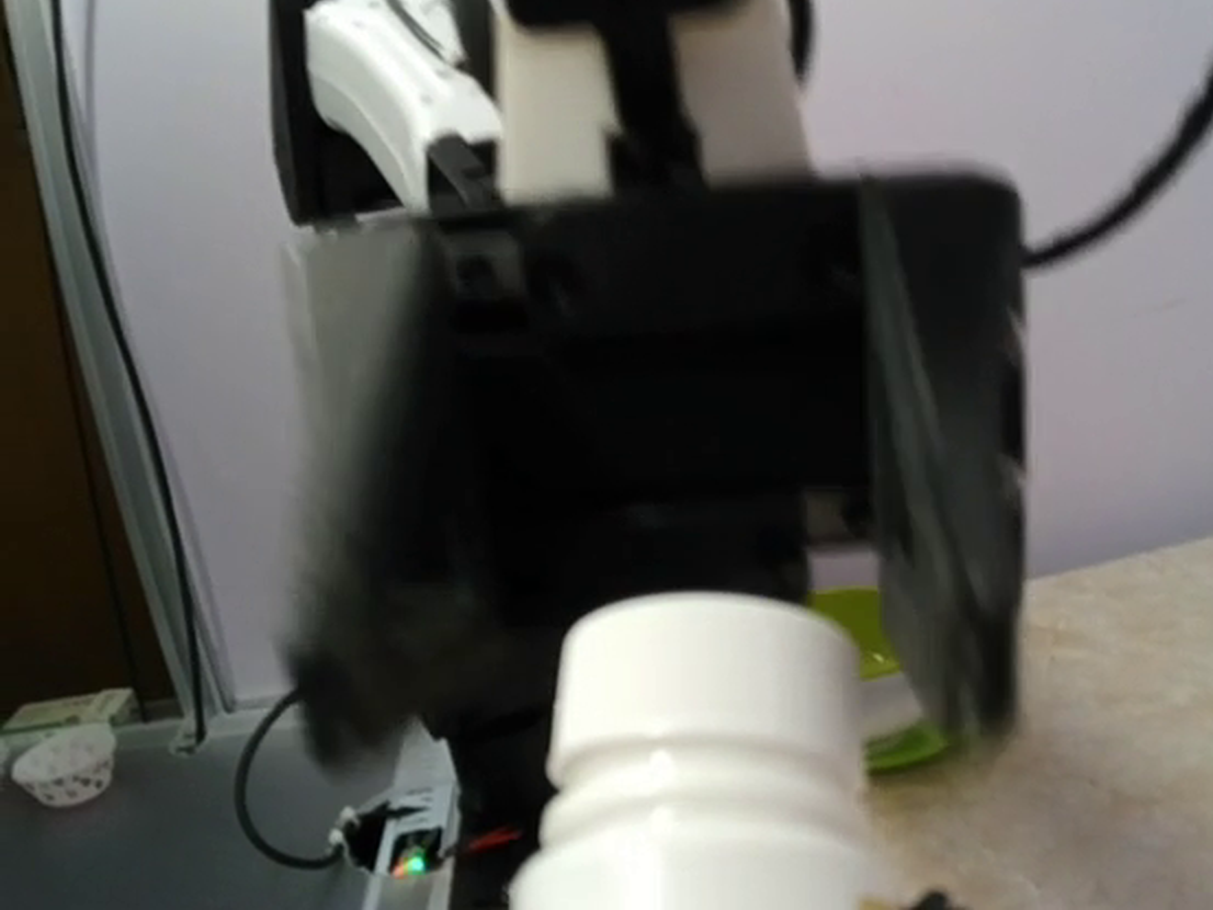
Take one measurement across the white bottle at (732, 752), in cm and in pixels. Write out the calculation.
Real size ≈ 2.5 cm
Opposite edges: (551, 752), (860, 752)
Apparent size = 860 - 551 = 309 px
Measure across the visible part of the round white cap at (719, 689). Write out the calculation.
Real size ≈ 2.6 cm
Opposite edges: (558, 689), (858, 689)
Apparent size = 858 - 558 = 300 px
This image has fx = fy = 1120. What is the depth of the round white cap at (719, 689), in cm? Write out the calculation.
Depth = focal length × real size / apparent size = 1120 × 2.6 / 300 = 9.7 cm
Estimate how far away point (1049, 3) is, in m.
0.78
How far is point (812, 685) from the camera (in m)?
0.09
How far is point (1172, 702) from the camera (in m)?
0.61
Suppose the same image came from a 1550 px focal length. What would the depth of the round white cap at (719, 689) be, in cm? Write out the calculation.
Depth = focal length × real size / apparent size = 1550 × 2.6 / 300 = 13.4 cm
